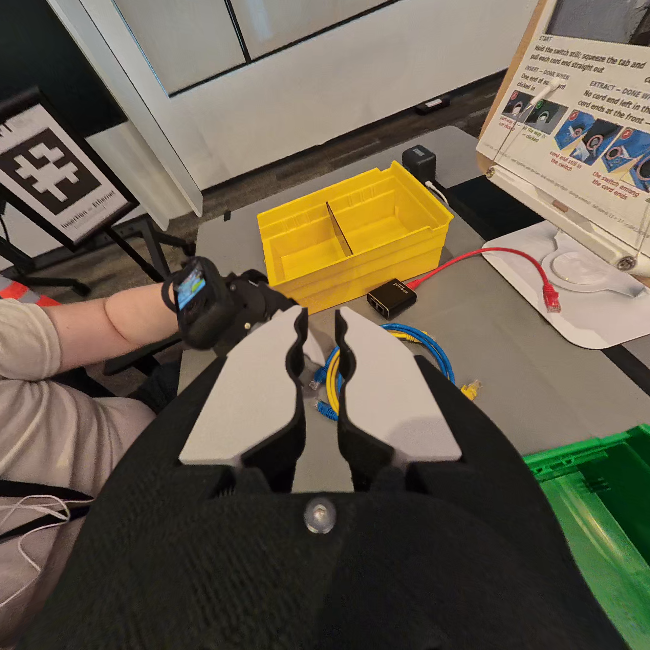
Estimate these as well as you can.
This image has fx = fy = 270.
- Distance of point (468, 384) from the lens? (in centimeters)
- 34.2 centimetres
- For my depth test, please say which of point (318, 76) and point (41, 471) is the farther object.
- Point (318, 76)
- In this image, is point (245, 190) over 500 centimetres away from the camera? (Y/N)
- N
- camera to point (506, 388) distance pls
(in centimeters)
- 32.8 centimetres
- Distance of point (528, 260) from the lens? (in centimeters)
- 41.9 centimetres
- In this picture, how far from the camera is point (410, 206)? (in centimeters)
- 49.2 centimetres
